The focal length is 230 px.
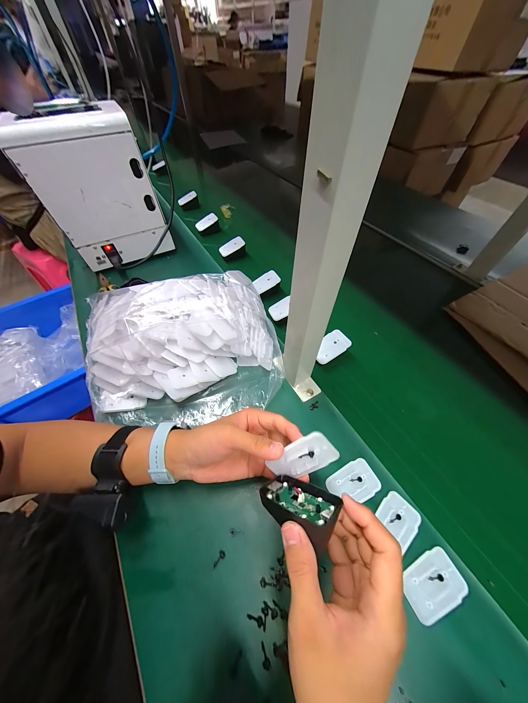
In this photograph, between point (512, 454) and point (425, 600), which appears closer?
point (425, 600)

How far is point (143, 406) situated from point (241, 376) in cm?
16.9

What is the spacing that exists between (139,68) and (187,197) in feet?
5.696

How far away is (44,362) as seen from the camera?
2.013ft

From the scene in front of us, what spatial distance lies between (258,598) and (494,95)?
1.861 meters

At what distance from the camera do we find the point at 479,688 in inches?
8.33

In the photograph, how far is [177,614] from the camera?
0.800 feet

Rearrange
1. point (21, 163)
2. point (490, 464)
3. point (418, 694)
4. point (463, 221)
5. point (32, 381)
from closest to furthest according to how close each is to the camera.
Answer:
point (418, 694) < point (490, 464) < point (21, 163) < point (32, 381) < point (463, 221)

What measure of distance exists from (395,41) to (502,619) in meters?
0.485

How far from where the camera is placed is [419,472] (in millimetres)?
332

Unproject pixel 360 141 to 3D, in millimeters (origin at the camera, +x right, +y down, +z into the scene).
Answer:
(57, -125, 136)

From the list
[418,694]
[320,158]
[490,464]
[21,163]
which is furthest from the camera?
[21,163]

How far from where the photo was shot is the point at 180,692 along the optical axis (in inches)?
8.43

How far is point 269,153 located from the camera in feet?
3.777

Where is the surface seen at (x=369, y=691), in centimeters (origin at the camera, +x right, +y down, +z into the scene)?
(6.4, 20.6, 13.8)

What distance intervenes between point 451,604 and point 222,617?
0.803ft

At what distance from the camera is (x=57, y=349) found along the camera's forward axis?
0.633 meters

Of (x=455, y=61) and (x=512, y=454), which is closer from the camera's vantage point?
(x=512, y=454)

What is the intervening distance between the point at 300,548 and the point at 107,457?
236mm

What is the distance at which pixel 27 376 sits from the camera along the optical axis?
600 mm

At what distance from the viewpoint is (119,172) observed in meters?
0.456

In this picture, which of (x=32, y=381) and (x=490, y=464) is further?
(x=32, y=381)

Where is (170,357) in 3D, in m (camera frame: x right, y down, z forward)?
(-0.156, 0.010, 0.382)
